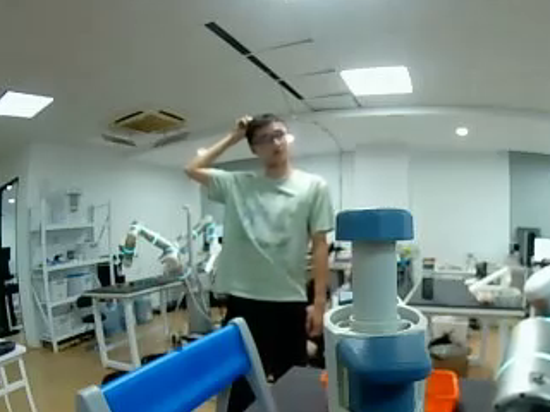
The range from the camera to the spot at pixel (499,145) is 15.2 ft.
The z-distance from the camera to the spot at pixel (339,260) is 16.1 ft.
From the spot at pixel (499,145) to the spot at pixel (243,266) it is 15.6 ft.
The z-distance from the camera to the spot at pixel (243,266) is 4.8 ft.
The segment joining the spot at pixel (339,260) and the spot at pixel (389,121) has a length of 6.5 ft.
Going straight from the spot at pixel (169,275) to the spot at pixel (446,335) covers 9.1 ft.
